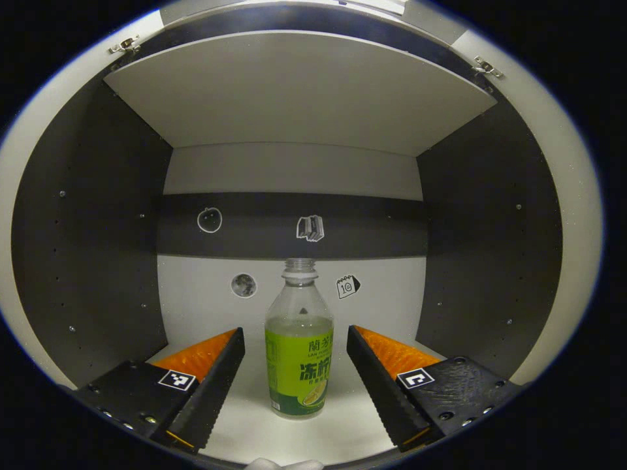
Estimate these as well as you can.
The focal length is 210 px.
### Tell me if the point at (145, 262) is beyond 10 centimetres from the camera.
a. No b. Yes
b

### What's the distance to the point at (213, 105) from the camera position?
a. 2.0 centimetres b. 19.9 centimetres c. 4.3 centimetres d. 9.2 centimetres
b

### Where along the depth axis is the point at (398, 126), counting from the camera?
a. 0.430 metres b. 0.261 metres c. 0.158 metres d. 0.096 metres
b

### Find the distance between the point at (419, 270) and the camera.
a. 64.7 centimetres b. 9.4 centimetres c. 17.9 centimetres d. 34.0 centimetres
d

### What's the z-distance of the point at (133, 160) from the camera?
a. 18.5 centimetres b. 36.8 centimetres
a

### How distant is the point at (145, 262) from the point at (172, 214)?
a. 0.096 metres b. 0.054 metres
a

